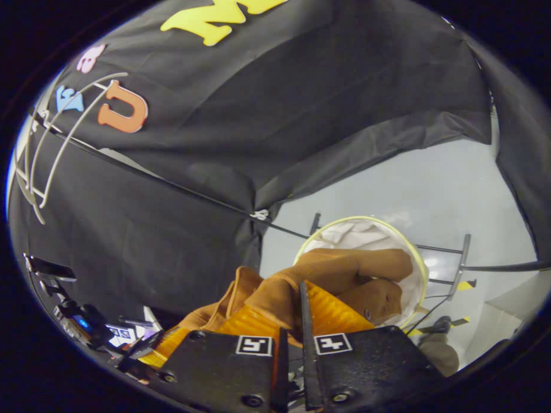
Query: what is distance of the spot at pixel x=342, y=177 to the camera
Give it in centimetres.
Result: Close to 117 cm.
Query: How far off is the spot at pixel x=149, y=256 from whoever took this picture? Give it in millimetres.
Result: The spot at pixel x=149, y=256 sits about 878 mm away.
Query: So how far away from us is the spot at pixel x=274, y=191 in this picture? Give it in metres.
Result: About 1.41 m.
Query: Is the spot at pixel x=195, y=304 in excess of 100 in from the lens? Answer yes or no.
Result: No.
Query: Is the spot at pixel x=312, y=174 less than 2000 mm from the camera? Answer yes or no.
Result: Yes.
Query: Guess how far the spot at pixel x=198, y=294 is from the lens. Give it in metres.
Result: Looks like 1.15 m.
